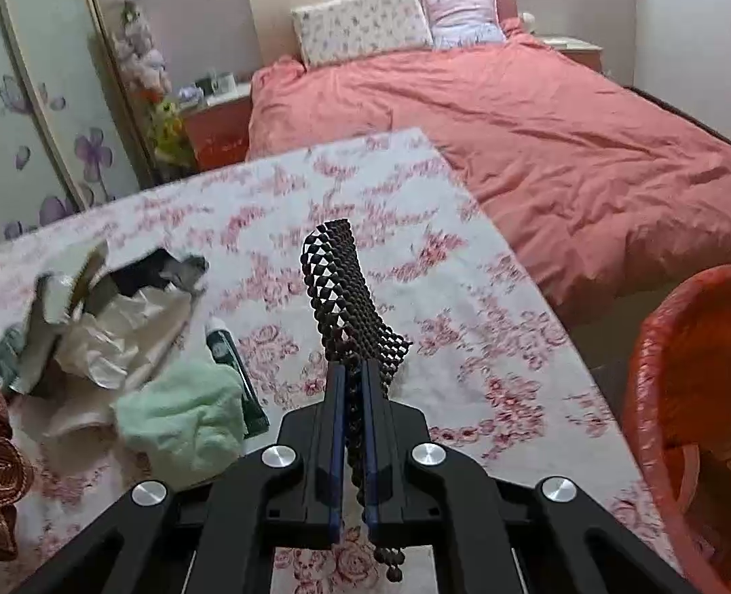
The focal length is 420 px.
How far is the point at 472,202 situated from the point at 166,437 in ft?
0.90

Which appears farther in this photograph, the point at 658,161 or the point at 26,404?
the point at 658,161

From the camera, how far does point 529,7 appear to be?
1.97m

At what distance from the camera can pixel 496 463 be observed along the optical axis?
0.563ft

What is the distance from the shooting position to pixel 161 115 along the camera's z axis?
192.8cm

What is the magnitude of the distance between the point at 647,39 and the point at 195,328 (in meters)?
3.27

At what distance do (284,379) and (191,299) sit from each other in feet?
0.36

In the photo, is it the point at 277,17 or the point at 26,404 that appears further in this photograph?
the point at 277,17

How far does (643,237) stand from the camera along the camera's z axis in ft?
2.03

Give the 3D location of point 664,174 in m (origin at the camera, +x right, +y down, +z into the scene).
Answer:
(0.691, -0.268, 0.758)

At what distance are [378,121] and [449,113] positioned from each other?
229mm

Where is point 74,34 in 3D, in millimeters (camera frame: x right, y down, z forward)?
(-1479, -1304, 1429)

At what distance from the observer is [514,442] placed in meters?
0.18

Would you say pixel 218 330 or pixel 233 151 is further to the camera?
pixel 233 151

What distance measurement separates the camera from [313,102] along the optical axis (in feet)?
4.71

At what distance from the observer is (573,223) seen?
679 millimetres

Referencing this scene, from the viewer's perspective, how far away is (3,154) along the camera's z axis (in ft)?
3.40

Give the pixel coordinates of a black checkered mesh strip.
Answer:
[348, 297]
